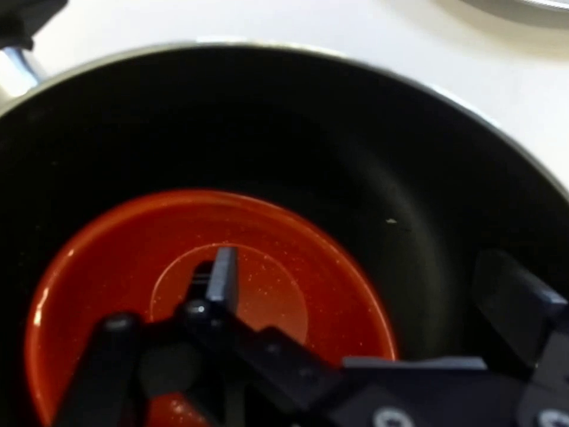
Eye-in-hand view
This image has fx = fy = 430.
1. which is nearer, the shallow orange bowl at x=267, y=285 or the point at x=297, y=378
point at x=297, y=378
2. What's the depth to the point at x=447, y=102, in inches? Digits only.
4.1
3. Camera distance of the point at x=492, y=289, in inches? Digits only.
5.9
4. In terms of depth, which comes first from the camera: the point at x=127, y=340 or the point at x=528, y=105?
point at x=127, y=340
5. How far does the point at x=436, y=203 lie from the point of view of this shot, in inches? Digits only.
7.2
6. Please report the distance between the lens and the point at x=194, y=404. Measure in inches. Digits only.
4.4
